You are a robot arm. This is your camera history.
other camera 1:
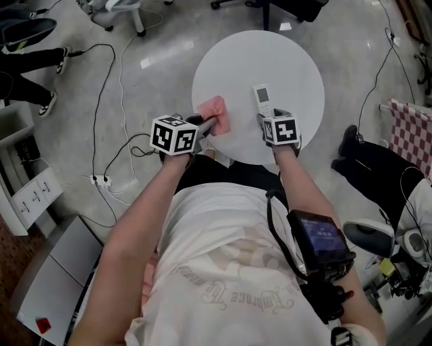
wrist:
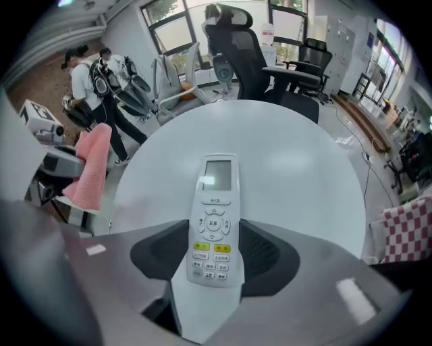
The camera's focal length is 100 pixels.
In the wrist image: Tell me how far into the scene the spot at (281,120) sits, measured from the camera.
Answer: 16.6 cm
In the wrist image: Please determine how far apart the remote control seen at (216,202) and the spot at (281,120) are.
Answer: 19.1 cm
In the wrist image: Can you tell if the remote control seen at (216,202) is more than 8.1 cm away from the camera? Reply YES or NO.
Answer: YES
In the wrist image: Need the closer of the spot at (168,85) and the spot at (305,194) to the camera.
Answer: The spot at (305,194)
